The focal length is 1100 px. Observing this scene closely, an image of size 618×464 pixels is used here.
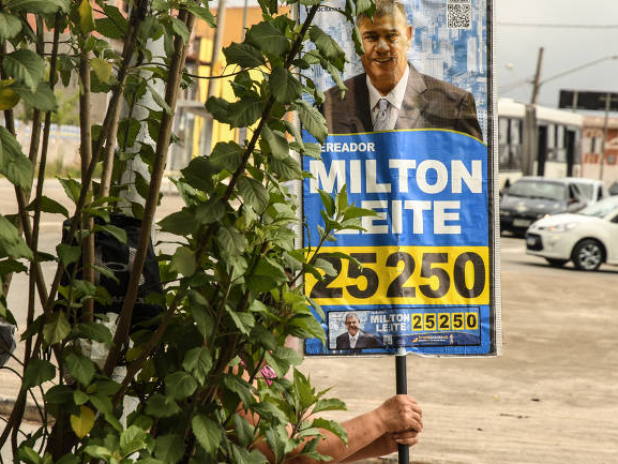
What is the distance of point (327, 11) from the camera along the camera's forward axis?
3537mm

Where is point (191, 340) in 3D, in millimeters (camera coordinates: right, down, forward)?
(-234, 215, 2191)

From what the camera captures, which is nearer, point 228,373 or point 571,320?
point 228,373

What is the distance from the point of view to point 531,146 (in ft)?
134

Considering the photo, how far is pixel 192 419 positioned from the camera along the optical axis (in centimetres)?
213

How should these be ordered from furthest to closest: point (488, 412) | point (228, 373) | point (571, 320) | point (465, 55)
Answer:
point (571, 320), point (488, 412), point (465, 55), point (228, 373)

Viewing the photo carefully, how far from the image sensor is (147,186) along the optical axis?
2439 mm

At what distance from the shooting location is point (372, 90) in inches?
141

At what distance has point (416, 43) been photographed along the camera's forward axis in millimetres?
3615

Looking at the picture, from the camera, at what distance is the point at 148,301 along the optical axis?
2.27 m

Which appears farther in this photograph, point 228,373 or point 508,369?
point 508,369

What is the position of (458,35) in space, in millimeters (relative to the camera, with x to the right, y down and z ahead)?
(492, -643, 3622)

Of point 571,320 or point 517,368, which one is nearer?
point 517,368

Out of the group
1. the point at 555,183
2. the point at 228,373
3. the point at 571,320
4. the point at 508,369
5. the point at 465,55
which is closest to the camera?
the point at 228,373

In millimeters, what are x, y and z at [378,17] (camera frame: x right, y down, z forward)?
(225, -694, 3574)

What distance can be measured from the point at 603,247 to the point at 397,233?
63.3ft

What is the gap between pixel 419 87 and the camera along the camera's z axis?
11.8ft

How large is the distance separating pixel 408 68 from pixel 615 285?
16461 mm

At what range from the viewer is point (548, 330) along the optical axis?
13006mm

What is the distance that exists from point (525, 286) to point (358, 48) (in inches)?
643

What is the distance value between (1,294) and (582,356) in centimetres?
969

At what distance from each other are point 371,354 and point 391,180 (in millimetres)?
576

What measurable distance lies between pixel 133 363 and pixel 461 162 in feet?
5.56
